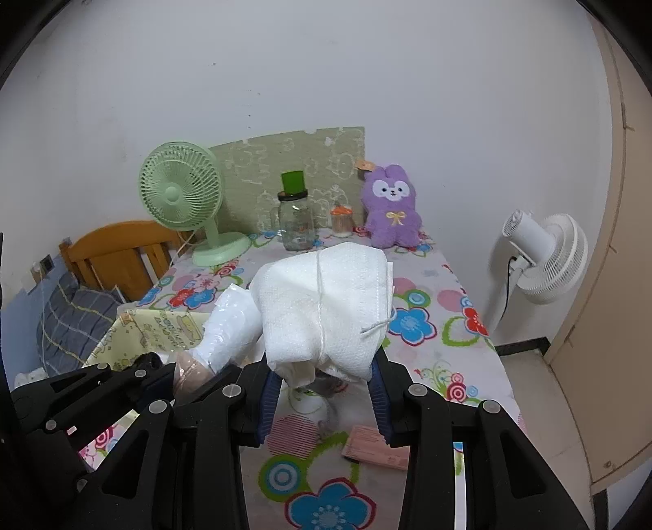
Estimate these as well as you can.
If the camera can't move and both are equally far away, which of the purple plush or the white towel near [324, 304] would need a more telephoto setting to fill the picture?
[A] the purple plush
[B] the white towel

[B]

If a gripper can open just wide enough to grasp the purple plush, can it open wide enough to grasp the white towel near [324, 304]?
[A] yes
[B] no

[A]

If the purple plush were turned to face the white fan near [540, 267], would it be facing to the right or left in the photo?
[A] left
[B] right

[B]

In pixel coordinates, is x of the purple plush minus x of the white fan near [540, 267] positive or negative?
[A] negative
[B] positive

[A]

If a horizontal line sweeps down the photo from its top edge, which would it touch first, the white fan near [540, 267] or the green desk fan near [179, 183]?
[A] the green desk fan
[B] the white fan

[A]

